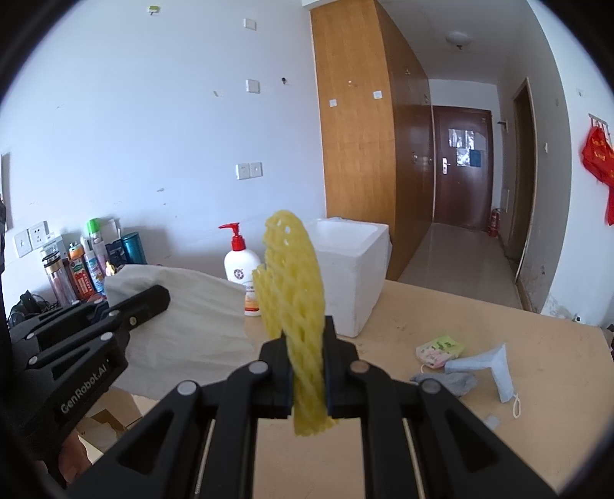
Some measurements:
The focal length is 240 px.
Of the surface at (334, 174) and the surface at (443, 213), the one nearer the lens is the surface at (334, 174).
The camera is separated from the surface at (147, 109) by 0.67 metres.
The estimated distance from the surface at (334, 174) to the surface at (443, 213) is 2.68 metres.
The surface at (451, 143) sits 2.91 metres from the camera.
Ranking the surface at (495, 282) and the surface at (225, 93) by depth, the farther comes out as the surface at (495, 282).
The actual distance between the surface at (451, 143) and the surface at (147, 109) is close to 3.92 metres.
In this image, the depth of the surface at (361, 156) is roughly 1.55 metres.
